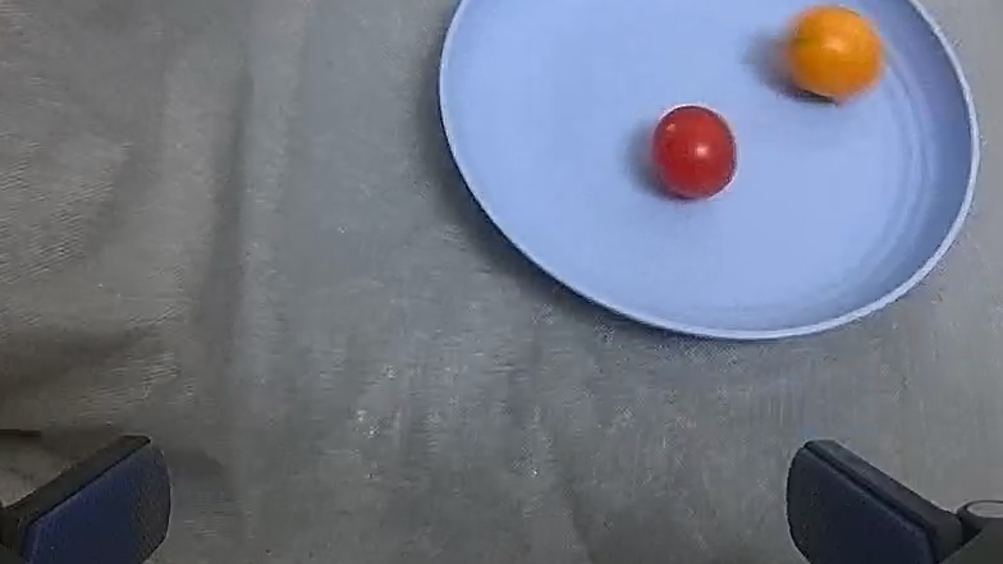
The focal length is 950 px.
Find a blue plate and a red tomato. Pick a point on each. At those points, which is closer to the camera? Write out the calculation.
Blue plate: at (575, 26), depth ~ 36.4 cm
Red tomato: at (695, 154), depth ~ 31.2 cm
Comparison: 31.2 < 36.4
Closer: red tomato
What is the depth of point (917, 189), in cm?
32.1
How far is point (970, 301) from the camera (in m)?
0.310
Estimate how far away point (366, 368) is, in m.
0.307
